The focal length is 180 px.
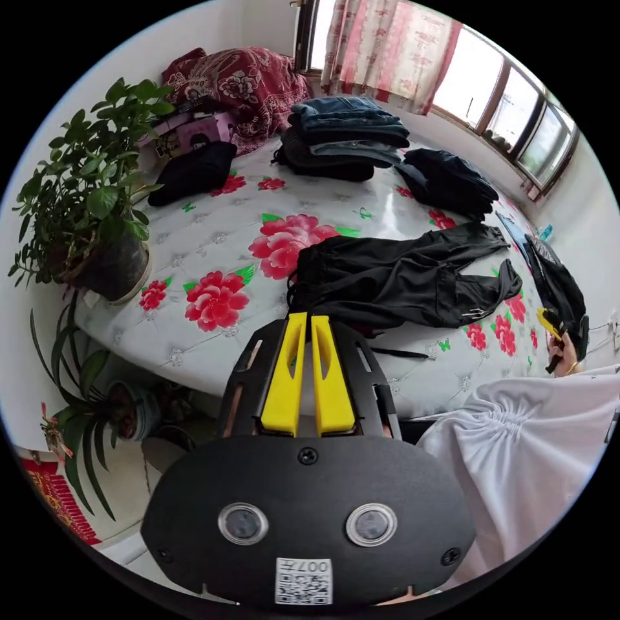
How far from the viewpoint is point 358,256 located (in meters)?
0.378

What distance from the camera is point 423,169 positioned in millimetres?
521

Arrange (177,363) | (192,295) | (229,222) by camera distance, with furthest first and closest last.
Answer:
(229,222) → (192,295) → (177,363)

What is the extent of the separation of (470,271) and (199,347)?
780 millimetres

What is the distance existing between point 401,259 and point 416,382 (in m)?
0.266

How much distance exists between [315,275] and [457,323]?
1.204 feet

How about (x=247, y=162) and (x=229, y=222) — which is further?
(x=247, y=162)

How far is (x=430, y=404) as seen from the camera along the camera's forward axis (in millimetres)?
289

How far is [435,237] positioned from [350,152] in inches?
14.79

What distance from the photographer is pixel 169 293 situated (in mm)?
349

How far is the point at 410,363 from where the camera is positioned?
1.048 feet

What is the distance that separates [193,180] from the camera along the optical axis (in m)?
0.441

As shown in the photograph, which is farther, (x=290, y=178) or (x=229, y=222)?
(x=290, y=178)

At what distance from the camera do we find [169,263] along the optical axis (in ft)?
1.256

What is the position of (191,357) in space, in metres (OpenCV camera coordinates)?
(-0.228, 0.089, 0.299)

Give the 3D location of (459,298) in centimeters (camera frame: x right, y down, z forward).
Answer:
(39.0, -3.3, 37.8)

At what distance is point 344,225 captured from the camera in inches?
18.08

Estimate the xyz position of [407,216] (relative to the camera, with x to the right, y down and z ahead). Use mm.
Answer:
(327, -315, 514)

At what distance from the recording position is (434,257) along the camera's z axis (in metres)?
0.398

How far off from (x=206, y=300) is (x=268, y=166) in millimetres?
586

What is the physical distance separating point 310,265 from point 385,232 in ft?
0.920

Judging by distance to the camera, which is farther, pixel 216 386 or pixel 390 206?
pixel 390 206

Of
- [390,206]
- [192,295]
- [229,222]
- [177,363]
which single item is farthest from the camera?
[390,206]
